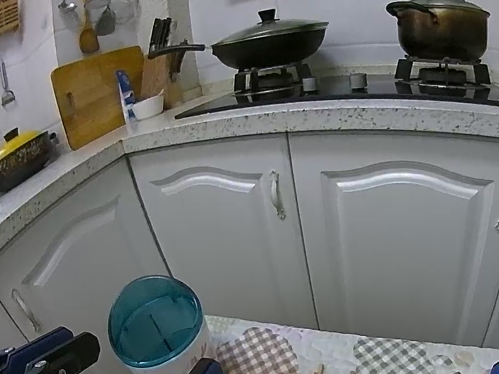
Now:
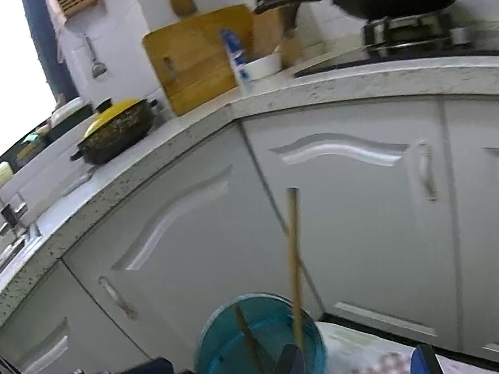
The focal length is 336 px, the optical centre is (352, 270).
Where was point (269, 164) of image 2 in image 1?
[149, 195]
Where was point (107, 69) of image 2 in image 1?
[15, 98]
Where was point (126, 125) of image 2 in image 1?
[30, 155]
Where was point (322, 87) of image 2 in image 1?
[197, 128]
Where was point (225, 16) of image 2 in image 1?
[121, 57]
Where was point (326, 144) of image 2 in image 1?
[198, 176]
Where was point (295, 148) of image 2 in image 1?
[172, 180]
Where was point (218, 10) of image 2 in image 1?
[116, 50]
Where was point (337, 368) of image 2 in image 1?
[212, 344]
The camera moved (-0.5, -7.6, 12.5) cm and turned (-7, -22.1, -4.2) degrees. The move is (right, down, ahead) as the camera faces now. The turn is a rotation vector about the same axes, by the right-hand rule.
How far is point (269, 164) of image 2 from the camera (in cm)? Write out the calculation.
In image 1: (149, 195)
Lens distortion: too large to triangulate
Estimated depth ≈ 71.9 cm
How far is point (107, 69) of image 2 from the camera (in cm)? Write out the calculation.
In image 1: (15, 98)
Lens distortion: too large to triangulate
Estimated depth ≈ 72.3 cm
